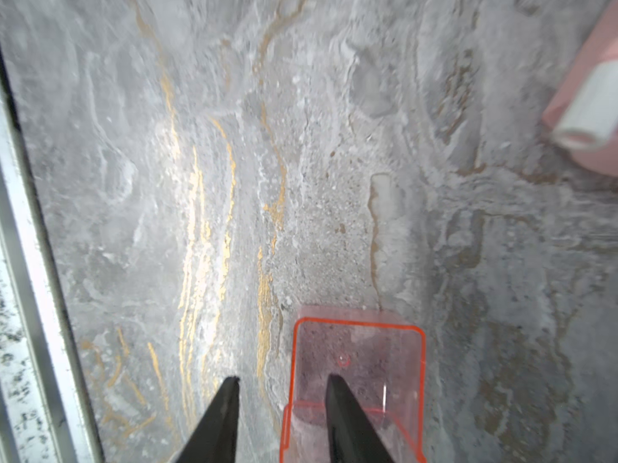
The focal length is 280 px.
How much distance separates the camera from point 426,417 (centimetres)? 14.2cm
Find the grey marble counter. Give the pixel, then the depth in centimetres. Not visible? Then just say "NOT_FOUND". 199,160, 13.2cm
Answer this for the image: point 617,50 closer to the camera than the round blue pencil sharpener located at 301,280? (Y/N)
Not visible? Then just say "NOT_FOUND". NOT_FOUND
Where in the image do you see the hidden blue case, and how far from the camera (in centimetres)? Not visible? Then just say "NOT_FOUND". NOT_FOUND
